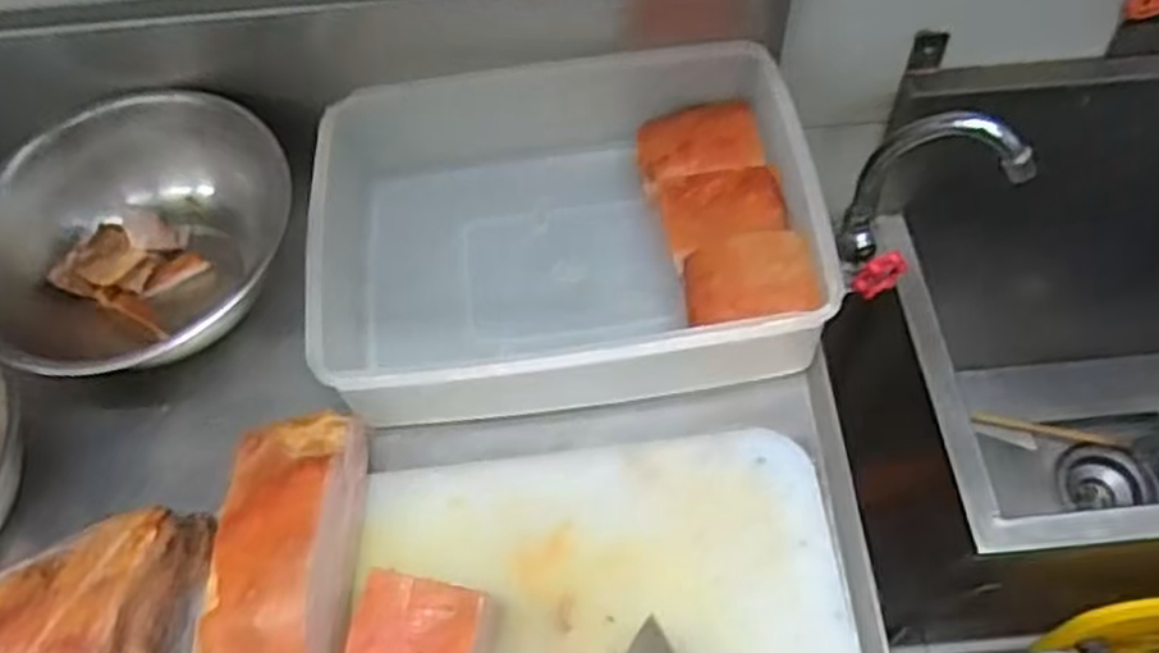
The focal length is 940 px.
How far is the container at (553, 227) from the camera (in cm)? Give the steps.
Opposite edges: (303, 294), (831, 226)
True span ≈ 38.7 cm
Span in pixels = sqrt((831 - 303)^2 + (294 - 226)^2) = 532 px
Distance = focal length * true span / span in pixels = 940 * 38.7 / 532 = 68.4 cm
